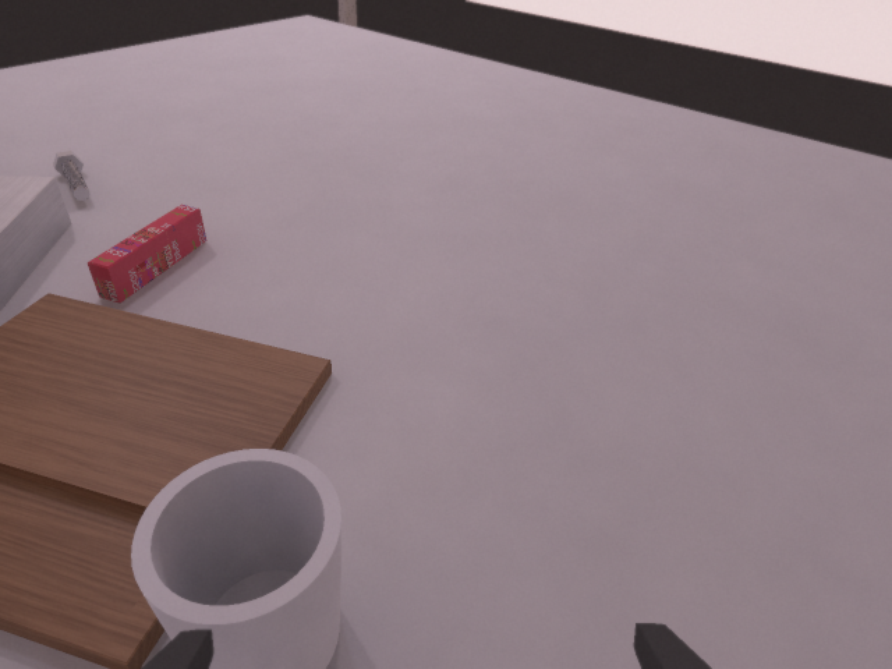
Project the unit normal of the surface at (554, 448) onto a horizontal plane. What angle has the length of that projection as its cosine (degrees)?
90
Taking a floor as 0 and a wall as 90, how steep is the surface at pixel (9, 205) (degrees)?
0
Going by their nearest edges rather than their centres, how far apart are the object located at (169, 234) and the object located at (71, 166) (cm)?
8.3
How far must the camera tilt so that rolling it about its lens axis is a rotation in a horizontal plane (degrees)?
52
